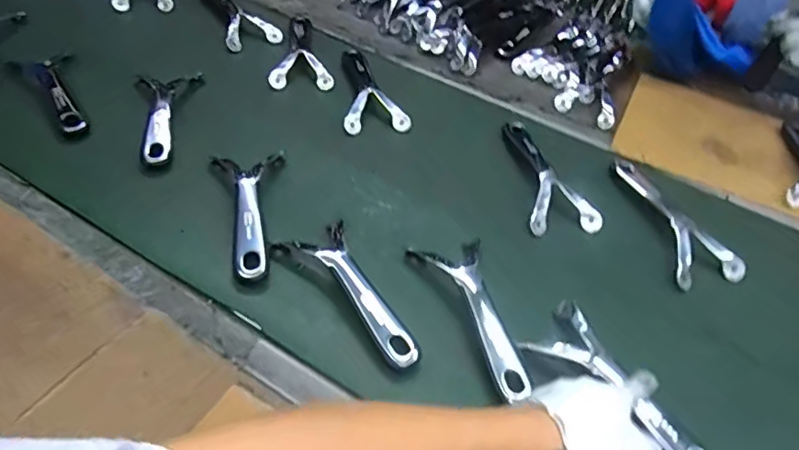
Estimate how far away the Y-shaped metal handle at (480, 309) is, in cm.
55.3
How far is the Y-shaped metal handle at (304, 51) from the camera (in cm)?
85.9
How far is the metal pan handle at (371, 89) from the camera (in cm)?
80.4
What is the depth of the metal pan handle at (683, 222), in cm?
67.6
